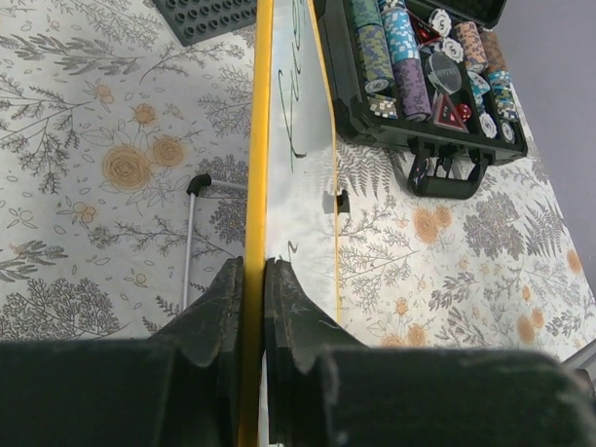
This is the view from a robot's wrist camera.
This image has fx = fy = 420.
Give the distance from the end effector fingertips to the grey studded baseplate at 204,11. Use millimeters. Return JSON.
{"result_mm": 365}
